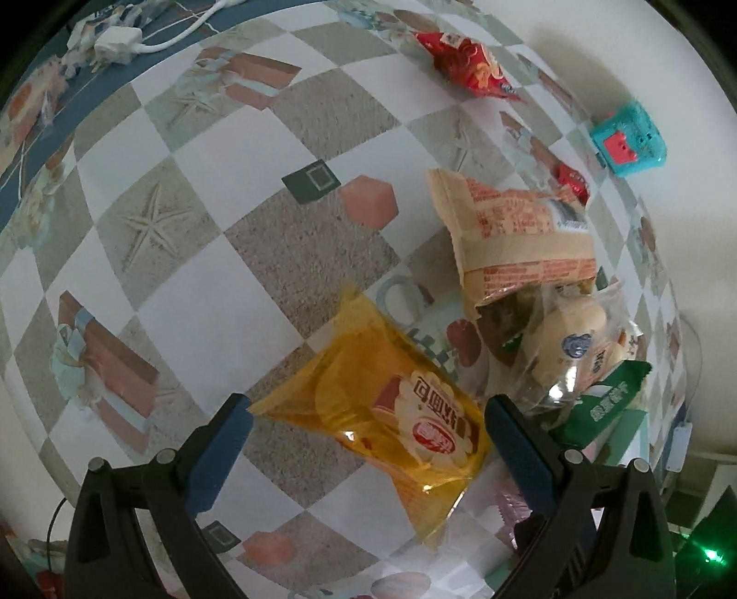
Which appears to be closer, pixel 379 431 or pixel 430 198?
pixel 379 431

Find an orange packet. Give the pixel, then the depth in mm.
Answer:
(515, 230), 102 mm

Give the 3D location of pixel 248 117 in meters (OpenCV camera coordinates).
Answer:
(-0.069, -0.116, 0.124)

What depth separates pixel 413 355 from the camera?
0.351 ft

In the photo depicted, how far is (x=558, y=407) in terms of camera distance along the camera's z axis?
12.0 cm

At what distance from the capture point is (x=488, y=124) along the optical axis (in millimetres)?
165

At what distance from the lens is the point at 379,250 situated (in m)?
0.139

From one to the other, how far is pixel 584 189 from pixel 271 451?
0.293 m

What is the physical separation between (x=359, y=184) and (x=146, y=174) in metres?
0.126

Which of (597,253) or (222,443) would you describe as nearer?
(222,443)

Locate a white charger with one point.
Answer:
(115, 41)

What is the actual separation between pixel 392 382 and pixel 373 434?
0.020m

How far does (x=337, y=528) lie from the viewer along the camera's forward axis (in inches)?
5.01

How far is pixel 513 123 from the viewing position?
0.173 metres

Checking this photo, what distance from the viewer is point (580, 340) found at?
0.324 ft

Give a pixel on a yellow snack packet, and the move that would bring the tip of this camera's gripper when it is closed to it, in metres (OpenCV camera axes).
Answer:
(368, 414), offset (0.001, -0.003, -0.042)

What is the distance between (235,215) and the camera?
12.3 cm

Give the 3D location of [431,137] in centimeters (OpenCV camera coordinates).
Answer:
(4.1, -11.4, 15.1)

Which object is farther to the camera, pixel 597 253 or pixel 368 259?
pixel 597 253

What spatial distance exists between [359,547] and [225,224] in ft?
0.640
